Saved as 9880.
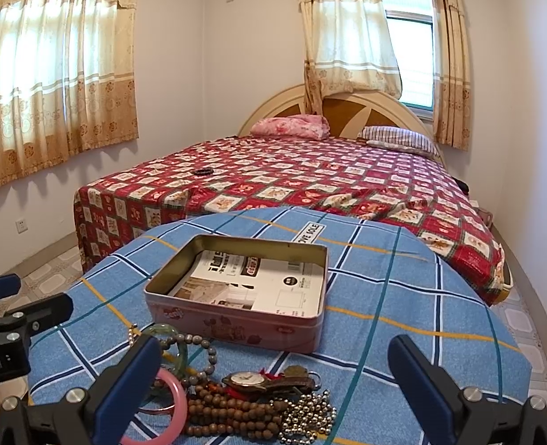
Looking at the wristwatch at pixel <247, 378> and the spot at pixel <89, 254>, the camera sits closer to the wristwatch at pixel <247, 378>.
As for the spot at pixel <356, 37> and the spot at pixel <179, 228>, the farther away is the spot at pixel <356, 37>.
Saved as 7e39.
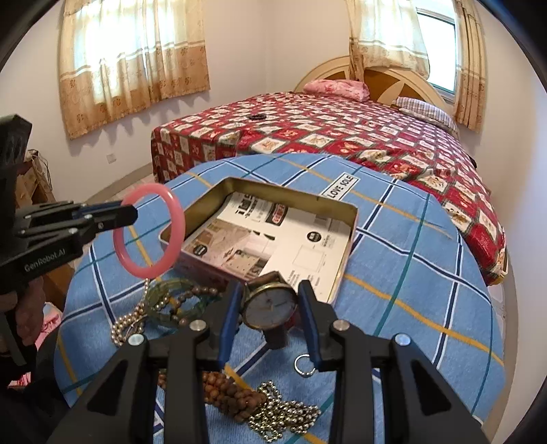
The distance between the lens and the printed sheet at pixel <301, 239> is twenty-seven centimetres.
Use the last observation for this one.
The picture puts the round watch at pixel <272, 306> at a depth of eleven centimetres.
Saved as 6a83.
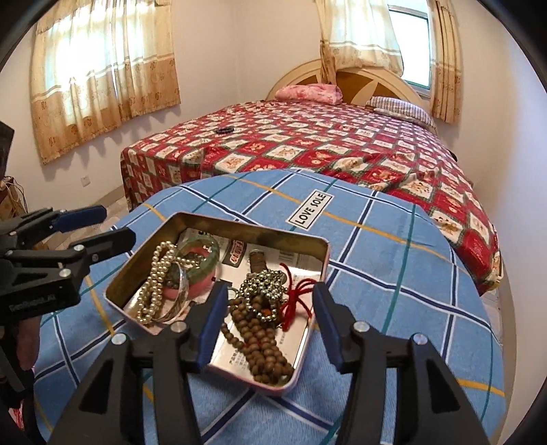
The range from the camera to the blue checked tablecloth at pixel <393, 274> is twenty-one centimetres.
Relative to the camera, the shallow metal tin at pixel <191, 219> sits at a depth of twenty-six centimetres.
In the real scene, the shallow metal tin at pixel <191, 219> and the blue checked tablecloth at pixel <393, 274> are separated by twenty-six centimetres, point to point.
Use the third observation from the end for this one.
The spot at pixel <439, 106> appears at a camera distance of one hundred eighty-one centimetres.
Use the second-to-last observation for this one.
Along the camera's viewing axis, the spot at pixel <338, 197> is thirty-three centimetres out.
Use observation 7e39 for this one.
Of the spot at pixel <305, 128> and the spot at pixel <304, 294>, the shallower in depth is the spot at pixel <304, 294>.
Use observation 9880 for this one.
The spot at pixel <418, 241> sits forty-five centimetres from the camera.
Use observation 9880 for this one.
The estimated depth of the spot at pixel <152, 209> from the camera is eighty centimetres.
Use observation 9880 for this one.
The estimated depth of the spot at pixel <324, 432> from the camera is seventeen centimetres.
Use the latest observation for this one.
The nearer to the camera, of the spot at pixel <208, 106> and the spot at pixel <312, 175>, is the spot at pixel <312, 175>.
